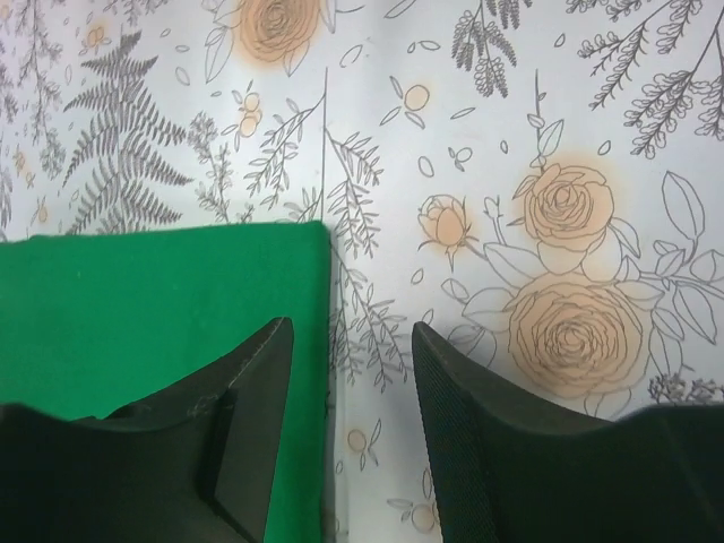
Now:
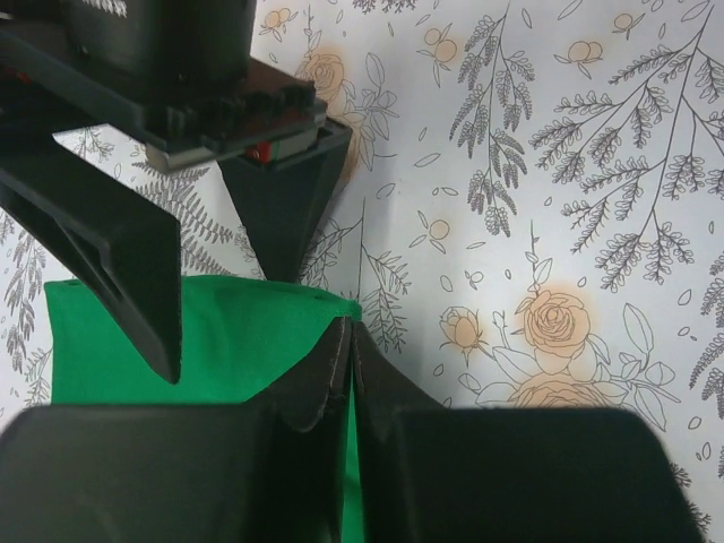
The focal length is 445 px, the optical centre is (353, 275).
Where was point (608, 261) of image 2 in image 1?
[642, 115]
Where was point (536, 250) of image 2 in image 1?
[542, 111]
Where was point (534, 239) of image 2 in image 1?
[539, 95]
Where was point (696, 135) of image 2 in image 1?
out of view
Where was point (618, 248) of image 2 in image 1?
[658, 94]
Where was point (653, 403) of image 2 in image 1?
[699, 306]
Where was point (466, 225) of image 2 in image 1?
[451, 88]
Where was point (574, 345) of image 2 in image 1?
[590, 235]
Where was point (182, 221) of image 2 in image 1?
[134, 124]
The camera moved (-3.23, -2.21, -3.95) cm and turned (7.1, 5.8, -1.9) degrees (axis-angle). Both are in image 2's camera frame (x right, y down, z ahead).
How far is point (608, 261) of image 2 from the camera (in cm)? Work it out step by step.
Match in image 1: (642, 115)
Lens distortion: small
With the camera's turn undone = (642, 115) rotated by (-7.1, -5.8, 1.9) degrees = (577, 190)
Parallax in y = 190 - 261 = -71 px
Pixels from centre = 190 - 275 = -85 px
Depth = (focal length * move down - pixels from centre * move ahead) / parallax = (445 * (-2.21) - (-85) * (-3.95)) / (-71) = (-983.45 - 335.75) / (-71) = -1319.2 / (-71) = 18.6 cm
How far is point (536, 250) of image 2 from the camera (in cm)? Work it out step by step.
Match in image 1: (542, 111)
Lens distortion: small
With the camera's turn undone = (542, 111) rotated by (-7.1, -5.8, 1.9) degrees = (489, 181)
Parallax in y = 181 - 250 = -69 px
Pixels from centre = 181 - 275 = -94 px
Depth = (focal length * move down - pixels from centre * move ahead) / parallax = (445 * (-2.21) - (-94) * (-3.95)) / (-69) = (-983.45 - 371.3) / (-69) = -1354.75 / (-69) = 19.6 cm
